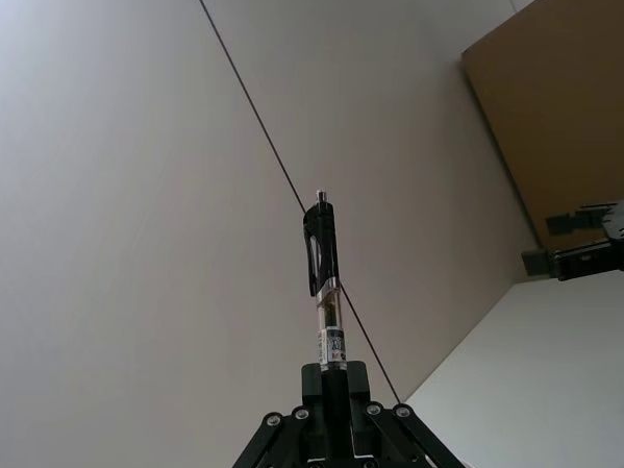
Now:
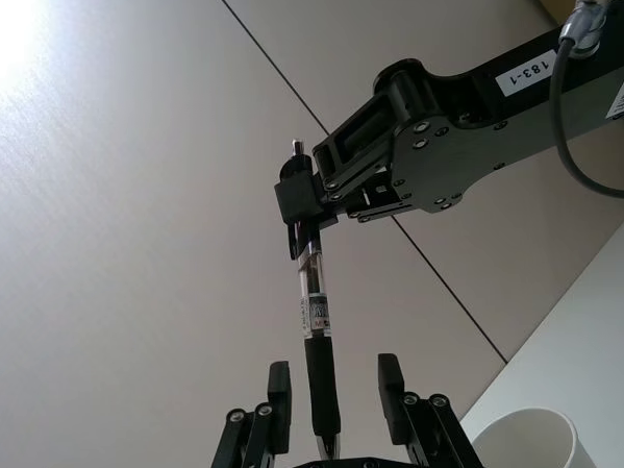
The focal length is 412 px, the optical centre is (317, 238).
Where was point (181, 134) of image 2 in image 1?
[125, 117]
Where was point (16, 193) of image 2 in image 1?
out of view
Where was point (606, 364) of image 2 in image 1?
[490, 417]
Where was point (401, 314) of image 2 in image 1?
[315, 346]
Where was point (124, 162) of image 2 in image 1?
[51, 130]
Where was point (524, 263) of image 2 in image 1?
[428, 314]
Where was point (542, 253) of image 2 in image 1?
[443, 308]
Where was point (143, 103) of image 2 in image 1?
[87, 72]
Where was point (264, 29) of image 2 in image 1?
[233, 35]
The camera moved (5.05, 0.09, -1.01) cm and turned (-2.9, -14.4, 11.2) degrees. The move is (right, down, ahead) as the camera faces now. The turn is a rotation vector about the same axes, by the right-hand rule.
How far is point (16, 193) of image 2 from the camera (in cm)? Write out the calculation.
Match in image 1: out of view, so can't triangulate
Depth ~ 47.7 cm
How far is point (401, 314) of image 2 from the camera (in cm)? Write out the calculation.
Match in image 1: (315, 346)
Lens distortion: small
With the camera's turn undone = (315, 346) rotated by (2.9, 14.4, -11.2) degrees = (439, 316)
Shift in x = 439 - 401 = 38 px
Pixels from centre = 439 - 317 = 122 px
Depth = (focal length * move right - pixels from centre * move ahead) / shift = (412 * 5.05 - 122 * (-1.01)) / 38 = (2080.6 - (-123.22)) / 38 = 2203.82 / 38 = 58.0 cm
